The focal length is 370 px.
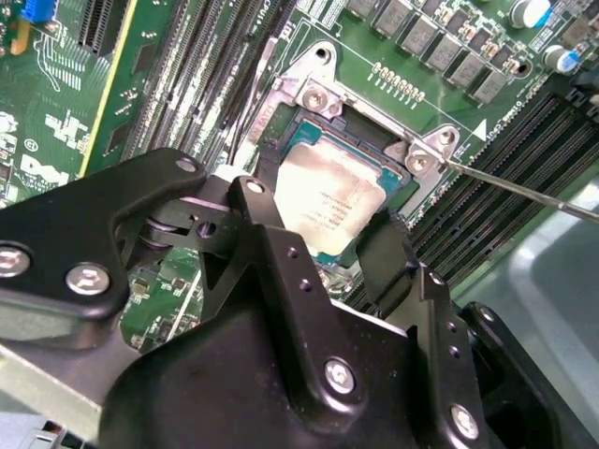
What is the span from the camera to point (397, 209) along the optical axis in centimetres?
15.8

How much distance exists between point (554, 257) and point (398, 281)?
0.08 meters

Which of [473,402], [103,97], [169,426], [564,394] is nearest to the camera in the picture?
[169,426]

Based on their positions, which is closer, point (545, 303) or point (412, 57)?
point (412, 57)

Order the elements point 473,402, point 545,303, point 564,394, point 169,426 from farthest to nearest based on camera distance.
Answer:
point 545,303
point 564,394
point 473,402
point 169,426

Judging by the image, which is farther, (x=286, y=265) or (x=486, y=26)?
(x=486, y=26)

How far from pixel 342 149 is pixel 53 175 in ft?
0.40

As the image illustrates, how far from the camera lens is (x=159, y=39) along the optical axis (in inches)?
4.66

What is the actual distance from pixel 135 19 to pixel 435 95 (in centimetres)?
9.9

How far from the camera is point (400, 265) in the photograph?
12.3 centimetres

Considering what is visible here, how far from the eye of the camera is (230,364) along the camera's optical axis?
0.203 ft

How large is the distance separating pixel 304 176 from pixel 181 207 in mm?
57

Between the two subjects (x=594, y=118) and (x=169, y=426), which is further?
(x=594, y=118)

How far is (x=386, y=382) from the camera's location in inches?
2.96

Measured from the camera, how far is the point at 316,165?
14.1cm

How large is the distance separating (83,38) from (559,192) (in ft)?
0.60

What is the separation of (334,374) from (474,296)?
0.458 ft

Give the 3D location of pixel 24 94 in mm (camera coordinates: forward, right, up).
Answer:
(136, -101, 48)

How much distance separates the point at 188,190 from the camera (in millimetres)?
101

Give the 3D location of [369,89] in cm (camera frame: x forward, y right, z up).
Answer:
(13.2, 2.5, 4.8)

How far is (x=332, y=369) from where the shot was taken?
0.06 metres

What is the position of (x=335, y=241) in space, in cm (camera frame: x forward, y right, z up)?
(15.9, 1.6, -0.8)

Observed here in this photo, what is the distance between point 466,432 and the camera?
0.07 m
